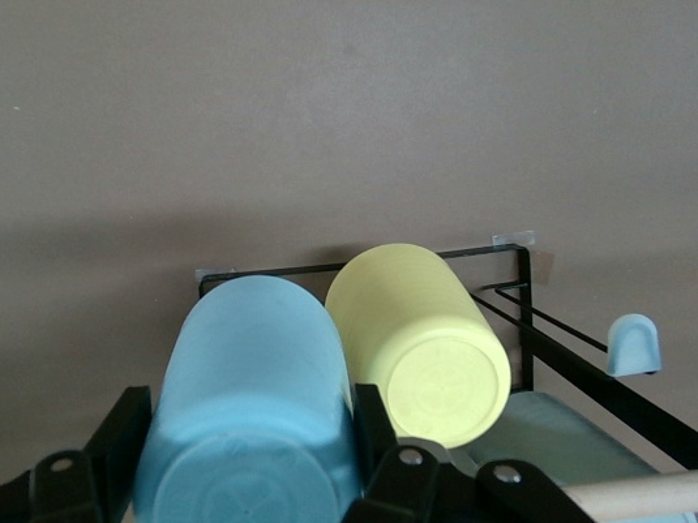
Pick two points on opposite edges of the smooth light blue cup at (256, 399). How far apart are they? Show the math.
Real size ≈ 5.3 cm
Endpoints: (161, 399), (349, 399)
Size in the image = 349 - 161 = 188 px
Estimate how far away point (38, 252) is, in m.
0.339
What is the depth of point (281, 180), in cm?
34.5
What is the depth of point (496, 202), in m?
0.358
